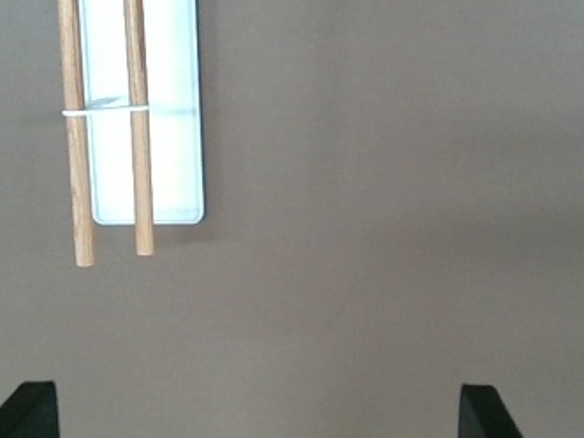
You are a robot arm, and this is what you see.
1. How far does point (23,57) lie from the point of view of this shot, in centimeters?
62.5cm
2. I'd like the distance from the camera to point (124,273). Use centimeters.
67.1cm
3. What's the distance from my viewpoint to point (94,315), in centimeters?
68.3cm
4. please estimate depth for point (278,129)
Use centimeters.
63.0cm
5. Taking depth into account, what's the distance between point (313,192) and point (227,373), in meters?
0.203m
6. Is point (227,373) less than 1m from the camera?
Yes
